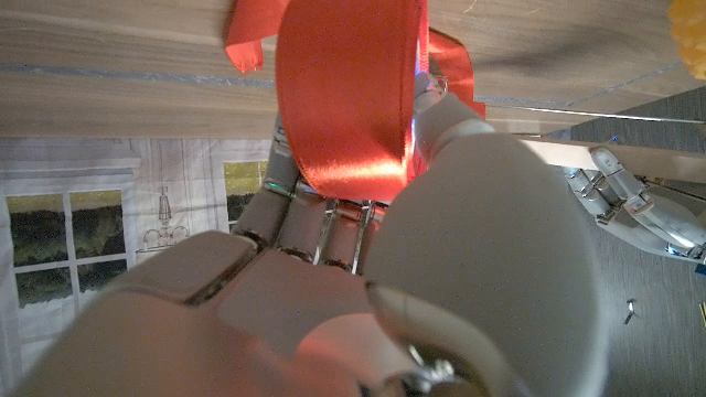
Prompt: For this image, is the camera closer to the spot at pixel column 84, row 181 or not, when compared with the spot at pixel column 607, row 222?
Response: Nope.

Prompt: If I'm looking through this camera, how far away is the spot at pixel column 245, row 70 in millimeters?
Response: 298

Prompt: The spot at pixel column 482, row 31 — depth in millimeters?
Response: 276

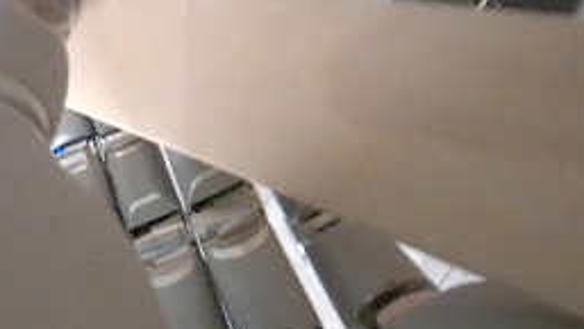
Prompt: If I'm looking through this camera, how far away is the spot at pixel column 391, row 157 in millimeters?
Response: 87

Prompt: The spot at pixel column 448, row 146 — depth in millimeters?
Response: 83

